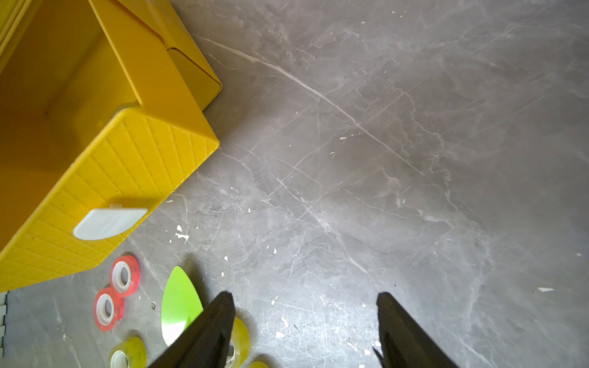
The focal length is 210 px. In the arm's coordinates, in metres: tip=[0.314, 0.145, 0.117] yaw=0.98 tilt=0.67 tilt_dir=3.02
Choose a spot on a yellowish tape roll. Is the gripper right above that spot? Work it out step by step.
Yellowish tape roll: at (127, 354)
Where the gripper would land: (341, 255)
Offset right in the image ≈ -0.269 m
Offset up in the image ≈ -0.129 m
Image right, in the arm's axes = (cos(yaw), sin(yaw)) = (cos(0.98), sin(0.98)) = (0.557, 0.830)
Image up, in the arm's axes = (-sin(yaw), cos(yaw)) = (-0.830, 0.557)
Move = offset right · image right + offset up · image up = -0.269 · (0.557, 0.830) + (-0.129) · (-0.830, 0.557) = (-0.043, -0.295) m
Goal = tip + move = (0.314, 0.145) + (-0.043, -0.295) = (0.271, -0.150) m
Length of the move = √((-0.043)² + (-0.295)²) = 0.298 m
Lined up (within 0.02 m)? 0.298 ≥ 0.02, so no
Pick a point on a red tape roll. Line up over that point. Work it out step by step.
Red tape roll: at (125, 285)
Where the gripper would land: (341, 255)
Offset right in the image ≈ -0.298 m
Offset up in the image ≈ -0.057 m
Image right, in the arm's axes = (cos(yaw), sin(yaw)) = (cos(0.98), sin(0.98)) = (0.557, 0.830)
Image up, in the arm's axes = (-sin(yaw), cos(yaw)) = (-0.830, 0.557)
Move = offset right · image right + offset up · image up = -0.298 · (0.557, 0.830) + (-0.057) · (-0.830, 0.557) = (-0.119, -0.279) m
Goal = tip + move = (0.314, 0.145) + (-0.119, -0.279) = (0.195, -0.134) m
Length of the move = √((-0.119)² + (-0.279)²) = 0.303 m
Lined up before the move (within 0.02 m)? 0.303 ≥ 0.02, so no
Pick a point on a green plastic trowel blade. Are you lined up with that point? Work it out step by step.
Green plastic trowel blade: at (181, 302)
Where the gripper would land: (341, 255)
Offset right in the image ≈ -0.194 m
Offset up in the image ≈ -0.063 m
Image right, in the arm's axes = (cos(yaw), sin(yaw)) = (cos(0.98), sin(0.98)) = (0.557, 0.830)
Image up, in the arm's axes = (-sin(yaw), cos(yaw)) = (-0.830, 0.557)
Move = offset right · image right + offset up · image up = -0.194 · (0.557, 0.830) + (-0.063) · (-0.830, 0.557) = (-0.056, -0.196) m
Goal = tip + move = (0.314, 0.145) + (-0.056, -0.196) = (0.258, -0.051) m
Length of the move = √((-0.056)² + (-0.196)²) = 0.204 m
Lined up (within 0.02 m)? 0.204 ≥ 0.02, so no
